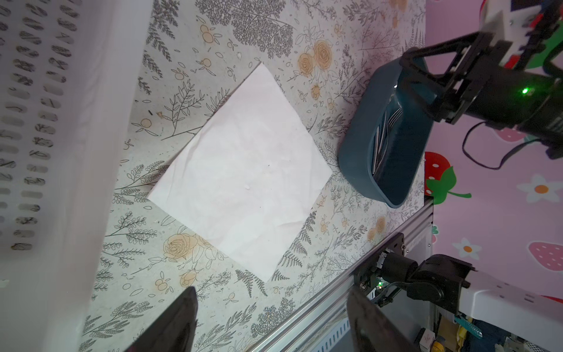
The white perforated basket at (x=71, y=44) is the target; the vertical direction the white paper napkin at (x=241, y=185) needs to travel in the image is up.
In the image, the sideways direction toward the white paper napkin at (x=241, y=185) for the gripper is left.
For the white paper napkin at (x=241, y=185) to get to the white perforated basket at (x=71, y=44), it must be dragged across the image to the left.
